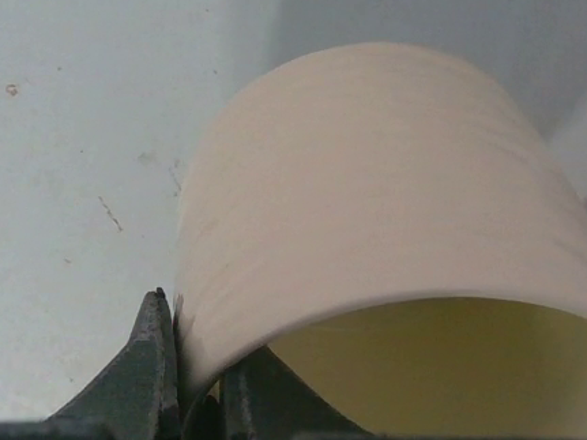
**Question:** Which one is less deep in the scene, point (530, 263) or point (296, 112)?
**Answer:** point (530, 263)

**Question:** Which one is less deep in the scene, point (345, 297) or point (221, 74)?
**Answer:** point (345, 297)

**Question:** Which one is less deep in the scene, point (241, 240) or point (11, 3)?
**Answer:** point (241, 240)

**Question:** Tell me the distance from the viewpoint to point (420, 285). I need it in millimetres. Leave out the unit.
**Answer:** 91

